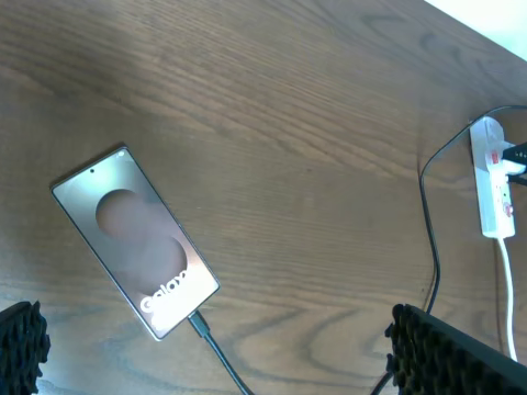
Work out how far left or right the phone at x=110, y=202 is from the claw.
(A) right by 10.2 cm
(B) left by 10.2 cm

B

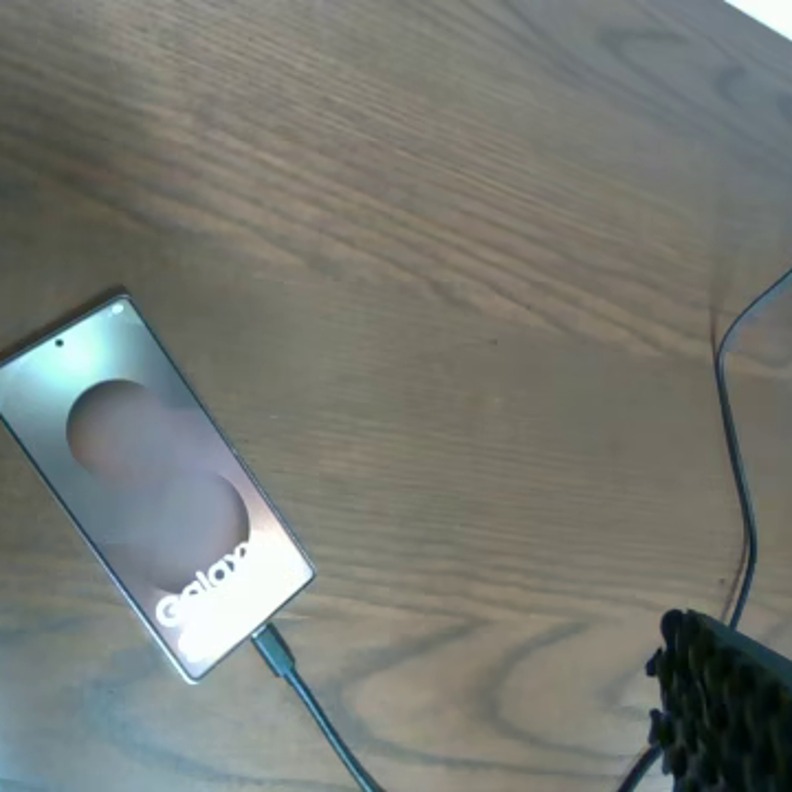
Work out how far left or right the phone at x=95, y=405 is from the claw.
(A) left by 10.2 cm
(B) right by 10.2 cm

A

